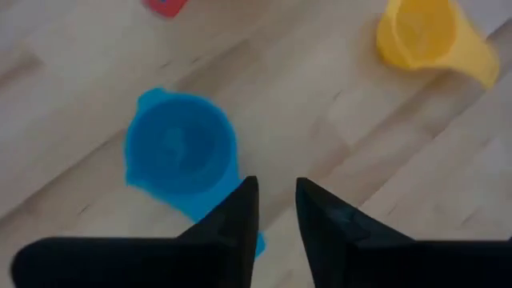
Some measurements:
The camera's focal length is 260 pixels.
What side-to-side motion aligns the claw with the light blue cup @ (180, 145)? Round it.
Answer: left: 7 centimetres
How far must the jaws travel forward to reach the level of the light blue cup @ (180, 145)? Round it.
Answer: 8 centimetres
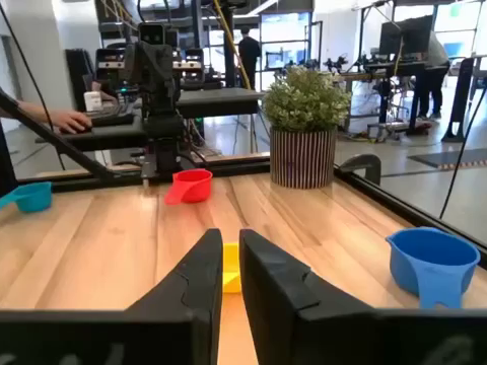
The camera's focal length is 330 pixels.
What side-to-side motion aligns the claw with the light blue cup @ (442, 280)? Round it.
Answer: right: 22 centimetres
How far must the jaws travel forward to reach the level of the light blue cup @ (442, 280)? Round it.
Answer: 16 centimetres
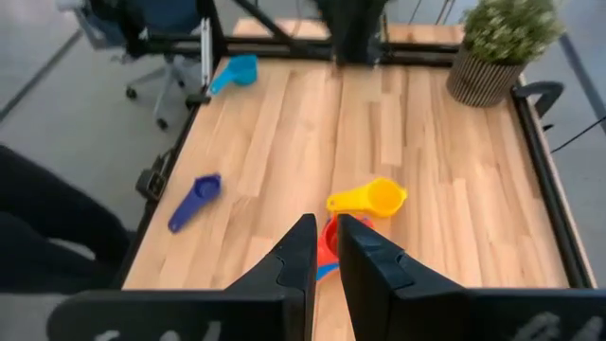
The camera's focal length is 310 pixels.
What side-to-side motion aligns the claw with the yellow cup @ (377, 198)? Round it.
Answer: right: 12 centimetres
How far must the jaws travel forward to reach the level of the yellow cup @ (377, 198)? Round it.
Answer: 39 centimetres
